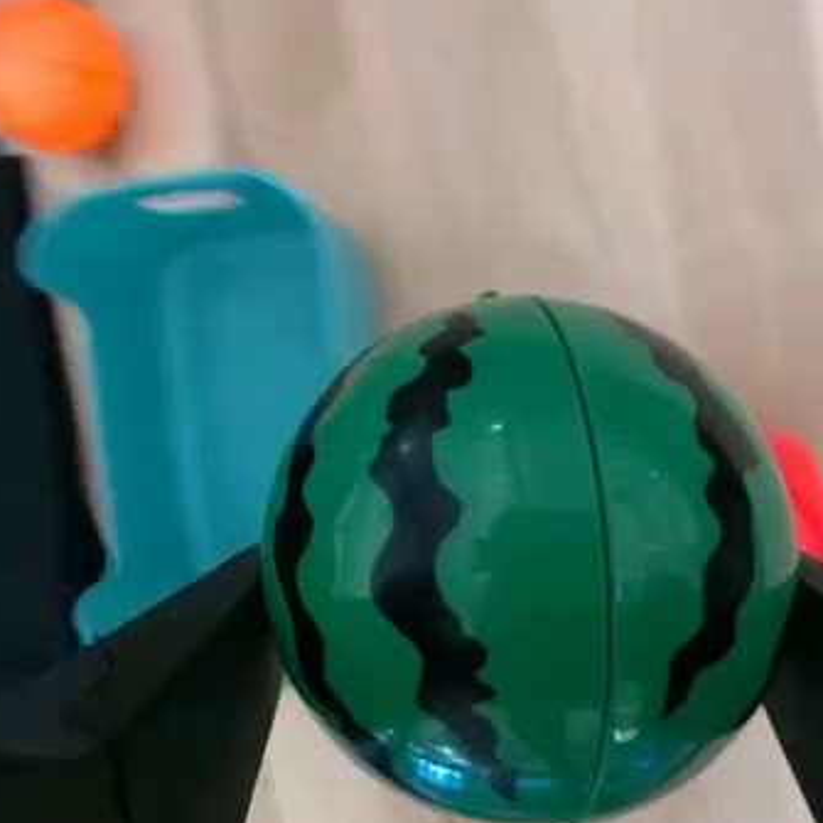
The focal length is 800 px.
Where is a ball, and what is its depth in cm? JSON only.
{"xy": [534, 549], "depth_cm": 6.7}
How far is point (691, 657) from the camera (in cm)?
6.9
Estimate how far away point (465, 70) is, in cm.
25.3
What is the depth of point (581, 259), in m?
0.253
